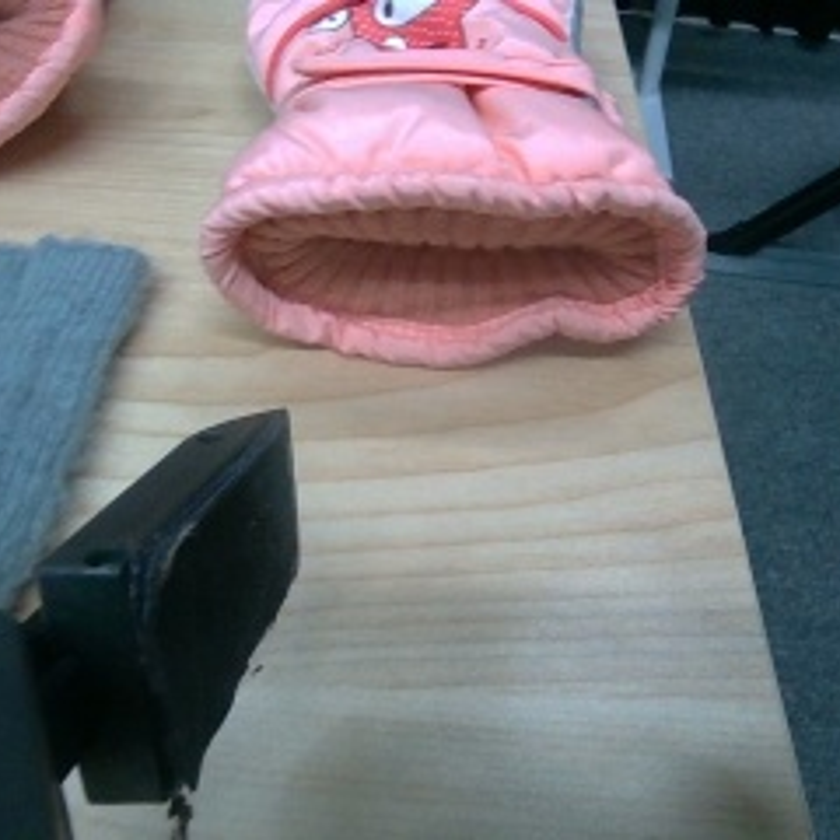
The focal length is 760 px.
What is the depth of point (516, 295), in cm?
16.6
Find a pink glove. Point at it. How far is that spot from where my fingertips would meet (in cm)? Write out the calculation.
Where the fingertips would meet: pixel (576, 463), depth: about 11.2 cm
Pink glove: pixel (449, 218), depth: about 14.6 cm
Forward = object depth - fingertip depth = 14.6 - 11.2 = 3.4 cm
Right of the fingertips: about -2.2 cm
Down from the fingertips: about -4.5 cm
Straight-line distance = sqrt(forward^2 + right^2 + down^2) = sqrt(3.4^2 + (-2.2)^2 + (-4.5)^2) = 6.1 cm
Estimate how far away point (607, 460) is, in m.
0.157
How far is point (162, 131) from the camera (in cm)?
22.6
